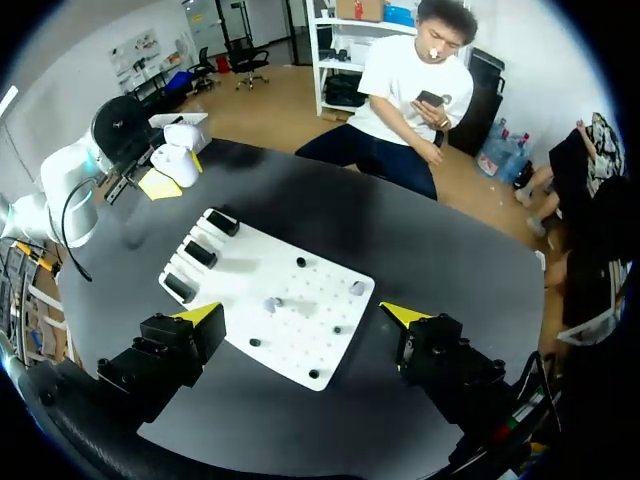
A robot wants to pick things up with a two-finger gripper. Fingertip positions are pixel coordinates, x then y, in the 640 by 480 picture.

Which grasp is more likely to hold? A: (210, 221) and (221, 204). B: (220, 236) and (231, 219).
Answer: B

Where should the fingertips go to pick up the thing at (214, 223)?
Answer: [[218, 238], [232, 217]]

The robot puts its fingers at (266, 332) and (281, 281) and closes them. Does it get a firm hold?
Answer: Yes

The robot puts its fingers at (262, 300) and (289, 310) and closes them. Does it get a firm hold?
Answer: Yes

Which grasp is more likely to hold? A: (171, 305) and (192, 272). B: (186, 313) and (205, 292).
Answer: A

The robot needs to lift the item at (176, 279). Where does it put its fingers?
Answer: [[175, 300], [191, 278]]

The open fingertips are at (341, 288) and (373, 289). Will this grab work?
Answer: Yes

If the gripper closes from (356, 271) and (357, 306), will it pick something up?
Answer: Yes

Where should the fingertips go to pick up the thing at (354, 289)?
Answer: [[356, 311], [357, 267]]

